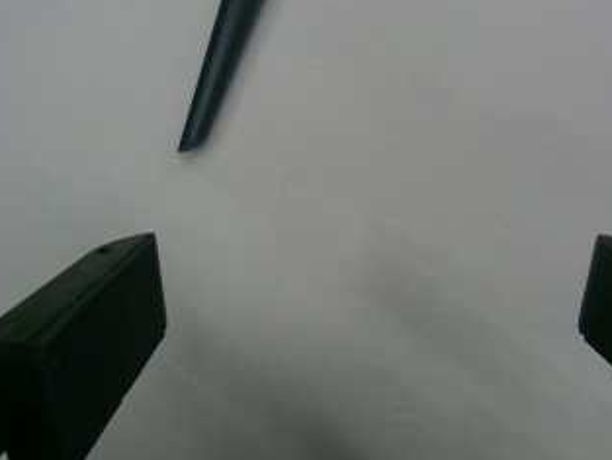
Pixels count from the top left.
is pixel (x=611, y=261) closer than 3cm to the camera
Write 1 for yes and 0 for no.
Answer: 0
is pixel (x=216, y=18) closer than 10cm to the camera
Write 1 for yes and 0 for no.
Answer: 0
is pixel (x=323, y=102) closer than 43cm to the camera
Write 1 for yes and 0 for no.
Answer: 1
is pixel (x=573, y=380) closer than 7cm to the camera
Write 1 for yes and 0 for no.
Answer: 0
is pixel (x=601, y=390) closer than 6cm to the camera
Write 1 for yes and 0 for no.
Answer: 0
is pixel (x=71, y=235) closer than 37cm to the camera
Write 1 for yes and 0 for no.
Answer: 1
